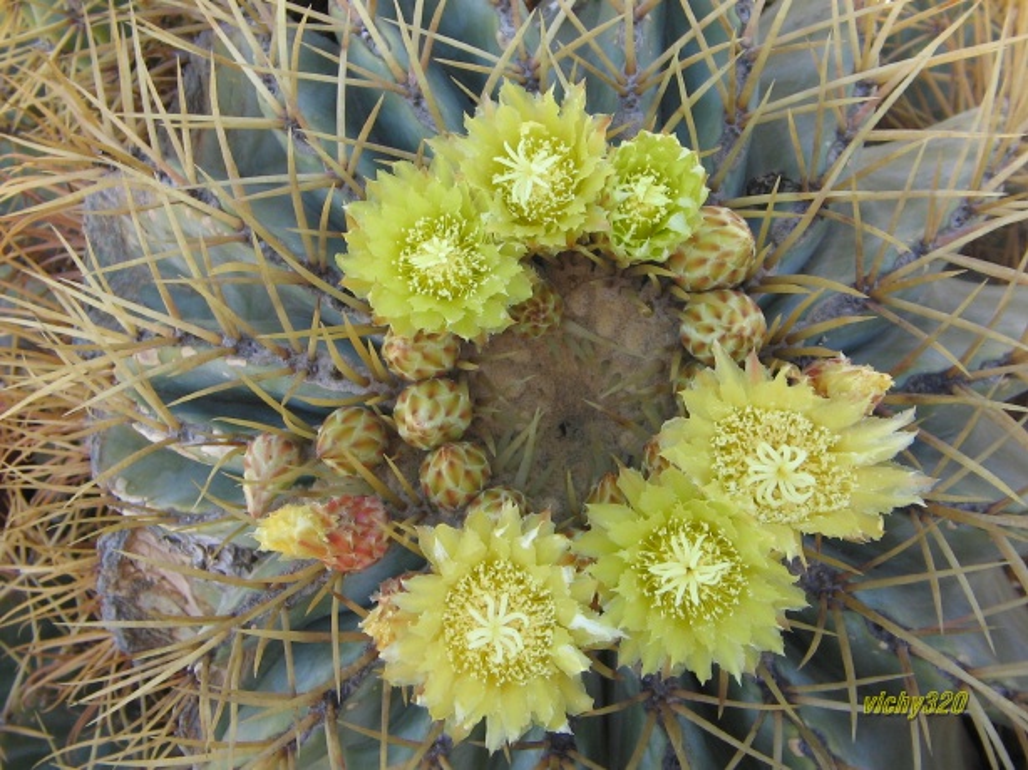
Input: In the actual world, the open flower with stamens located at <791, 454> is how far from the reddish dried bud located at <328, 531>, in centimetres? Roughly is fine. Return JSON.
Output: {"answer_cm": 8}
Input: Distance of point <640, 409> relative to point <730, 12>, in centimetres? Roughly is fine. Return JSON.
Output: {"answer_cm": 8}
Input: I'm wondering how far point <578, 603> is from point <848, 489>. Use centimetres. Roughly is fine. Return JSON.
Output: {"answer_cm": 5}
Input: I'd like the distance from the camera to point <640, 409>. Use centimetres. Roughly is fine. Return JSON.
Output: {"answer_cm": 27}
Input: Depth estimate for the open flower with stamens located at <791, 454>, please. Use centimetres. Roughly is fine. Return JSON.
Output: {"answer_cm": 23}
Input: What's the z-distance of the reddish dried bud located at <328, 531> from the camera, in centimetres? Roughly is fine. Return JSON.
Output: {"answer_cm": 24}
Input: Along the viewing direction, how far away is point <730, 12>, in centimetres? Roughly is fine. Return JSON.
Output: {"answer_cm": 26}
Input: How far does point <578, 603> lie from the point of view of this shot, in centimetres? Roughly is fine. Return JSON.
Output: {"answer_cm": 23}
